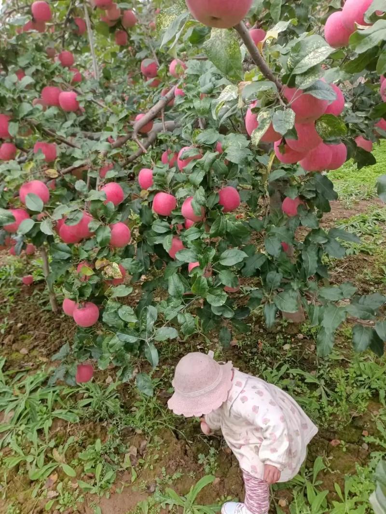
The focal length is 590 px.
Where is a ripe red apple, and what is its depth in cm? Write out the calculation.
Pixel: (305, 104)
Edges: (283, 91), (322, 114)
Size in pixels = sqrt((322 - 283)**2 + (114 - 91)**2) = 45 px
Actual size ~ 8.4 cm
Distance from the camera = focal length * actual size / size in pixels = 590 * 8.4 / 45 = 110.1 cm
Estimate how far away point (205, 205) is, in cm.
153.9
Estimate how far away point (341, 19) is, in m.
1.264
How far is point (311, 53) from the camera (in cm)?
106.3
